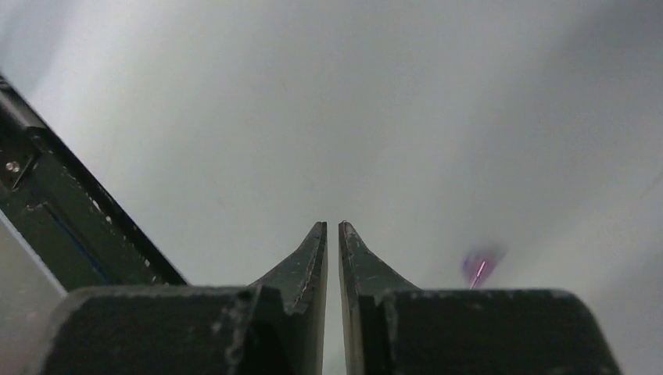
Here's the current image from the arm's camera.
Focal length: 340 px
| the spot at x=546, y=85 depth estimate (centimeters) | 28 |
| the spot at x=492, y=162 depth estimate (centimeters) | 30 |
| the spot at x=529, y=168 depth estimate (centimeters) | 29 |
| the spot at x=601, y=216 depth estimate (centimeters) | 28 |
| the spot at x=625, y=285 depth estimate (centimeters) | 27 |
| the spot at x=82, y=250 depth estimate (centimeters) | 42 |
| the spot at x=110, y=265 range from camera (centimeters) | 41 |
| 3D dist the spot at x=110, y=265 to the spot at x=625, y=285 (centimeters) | 53 |
